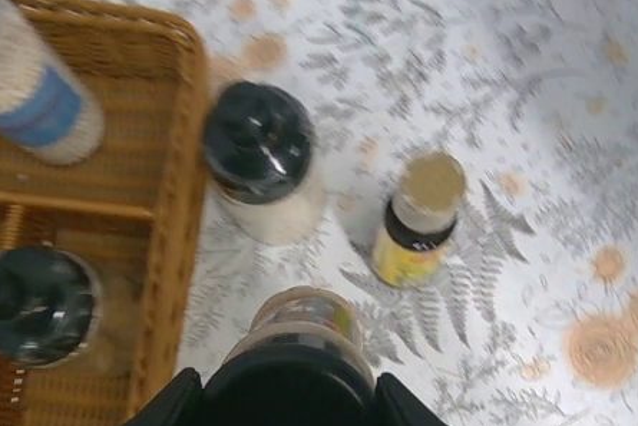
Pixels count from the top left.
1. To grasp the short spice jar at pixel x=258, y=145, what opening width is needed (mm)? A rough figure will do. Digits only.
53
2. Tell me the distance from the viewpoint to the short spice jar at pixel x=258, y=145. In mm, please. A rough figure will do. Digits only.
297
